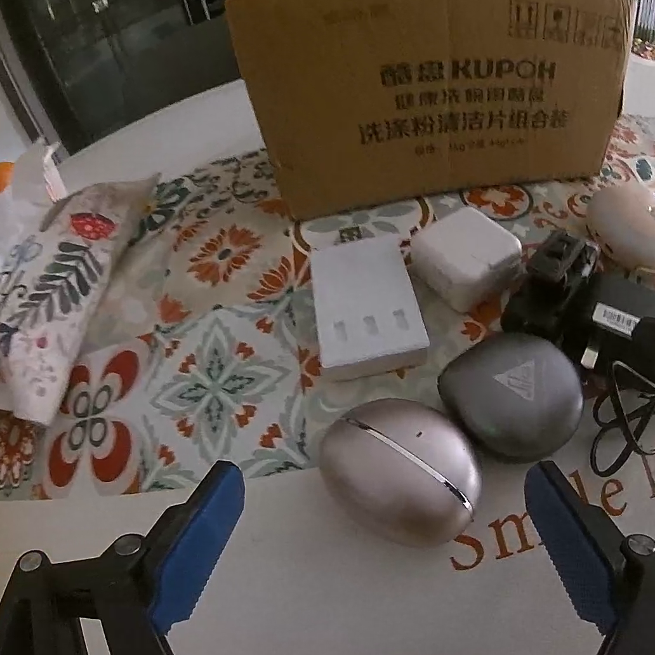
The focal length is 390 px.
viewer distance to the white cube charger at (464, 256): 17.4cm.
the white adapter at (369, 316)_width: 4.7cm.
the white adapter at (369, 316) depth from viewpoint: 17.6cm.
